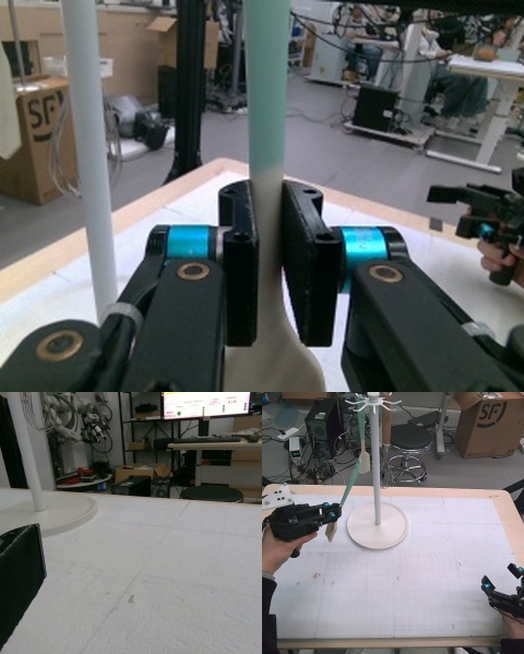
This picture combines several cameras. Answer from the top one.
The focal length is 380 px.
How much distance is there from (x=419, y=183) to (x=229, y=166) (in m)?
1.975

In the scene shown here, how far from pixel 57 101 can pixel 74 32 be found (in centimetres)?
172.9

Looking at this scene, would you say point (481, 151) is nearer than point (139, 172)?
No

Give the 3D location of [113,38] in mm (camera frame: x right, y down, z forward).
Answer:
(-1198, -1268, 2926)

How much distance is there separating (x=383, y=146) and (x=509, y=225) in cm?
280.7

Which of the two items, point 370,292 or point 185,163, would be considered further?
point 185,163

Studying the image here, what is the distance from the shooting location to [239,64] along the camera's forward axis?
384.3cm

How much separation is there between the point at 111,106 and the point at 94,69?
8.190ft

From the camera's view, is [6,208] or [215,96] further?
[215,96]

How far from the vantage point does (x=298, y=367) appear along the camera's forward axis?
0.111m

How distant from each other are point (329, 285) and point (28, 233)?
1757 millimetres

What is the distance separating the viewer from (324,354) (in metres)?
0.377

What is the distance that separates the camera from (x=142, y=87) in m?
3.338

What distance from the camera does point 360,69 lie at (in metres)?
5.369

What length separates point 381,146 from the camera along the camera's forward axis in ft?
10.227

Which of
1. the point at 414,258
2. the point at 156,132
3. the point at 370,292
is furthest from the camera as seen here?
the point at 156,132

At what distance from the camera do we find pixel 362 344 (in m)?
0.074

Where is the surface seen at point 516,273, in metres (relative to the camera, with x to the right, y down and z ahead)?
(0.314, 0.097, 0.490)

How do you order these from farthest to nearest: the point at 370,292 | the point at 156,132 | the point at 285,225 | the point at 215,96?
the point at 215,96 > the point at 156,132 > the point at 285,225 > the point at 370,292

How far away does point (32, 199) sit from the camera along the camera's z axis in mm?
1724

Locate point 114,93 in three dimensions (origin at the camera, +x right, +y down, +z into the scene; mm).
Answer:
(-1244, -863, 3080)

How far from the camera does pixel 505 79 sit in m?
2.602

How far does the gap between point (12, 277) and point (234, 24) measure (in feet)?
11.999
